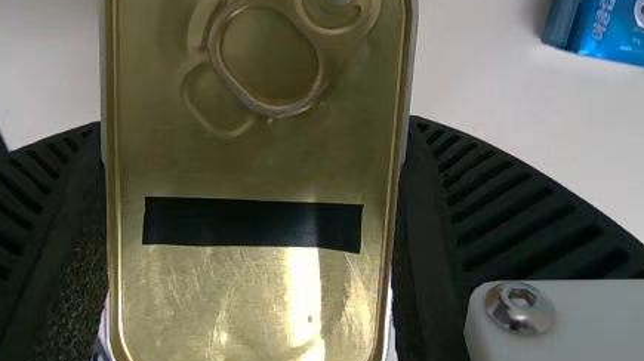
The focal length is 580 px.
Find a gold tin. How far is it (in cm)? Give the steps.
Location: (258, 27)
Edge pixels: (105, 155), (399, 172)
Span in the image = √((399 − 105)² + (172 − 155)²) = 294 px
Actual span ≈ 5.2 cm
Distance = focal length × actual span / span in the image = 580 × 5.2 / 294 = 10.3 cm
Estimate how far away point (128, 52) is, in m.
0.101
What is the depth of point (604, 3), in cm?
16.7
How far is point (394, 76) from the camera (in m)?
0.101
